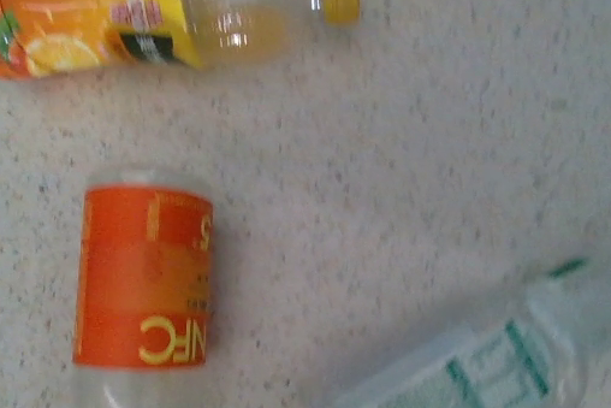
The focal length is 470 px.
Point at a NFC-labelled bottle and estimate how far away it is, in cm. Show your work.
Position in the image: (143, 273)
Edge pixels: (75, 353), (203, 361)
Size in the image = sqrt((203 - 75)**2 + (361 - 353)**2) = 128 px
Physical size ~ 5.3 cm
Distance from the camera = focal length * physical size / size in the image = 470 * 5.3 / 128 = 19.5 cm
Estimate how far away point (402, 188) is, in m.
0.245
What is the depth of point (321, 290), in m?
0.240
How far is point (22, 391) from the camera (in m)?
0.249
